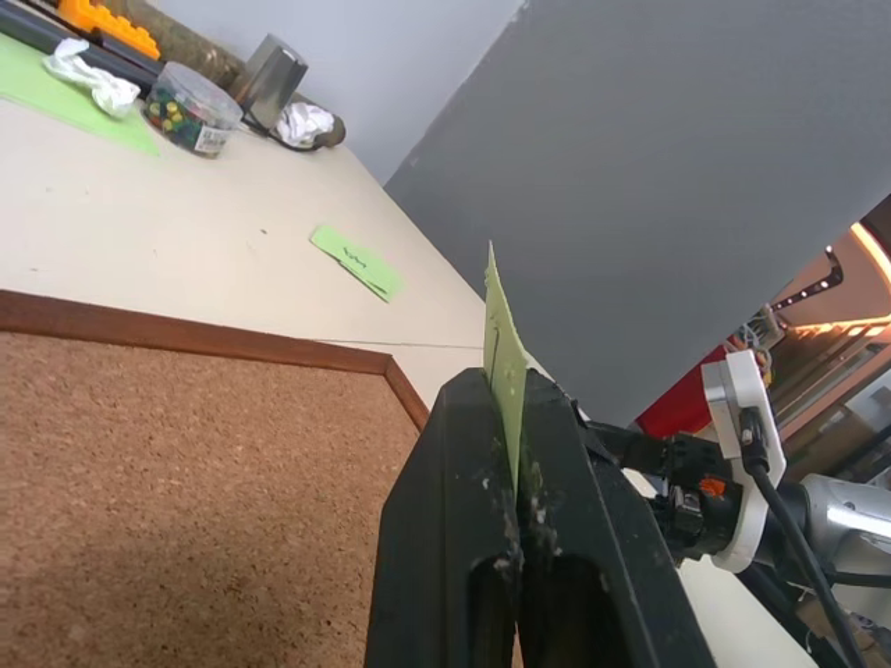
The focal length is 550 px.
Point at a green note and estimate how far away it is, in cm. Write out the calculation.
Position in the image: (357, 258)
Endpoints: (318, 228), (398, 292)
Apparent span = √((398 − 318)² + (292 − 228)²) = 102 px
Actual span ≈ 8.7 cm
Distance from the camera = focal length × actual span ÷ apparent span = 550 × 8.7 ÷ 102 = 46.9 cm
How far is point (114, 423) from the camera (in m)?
0.176
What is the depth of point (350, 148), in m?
0.797
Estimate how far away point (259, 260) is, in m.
0.355
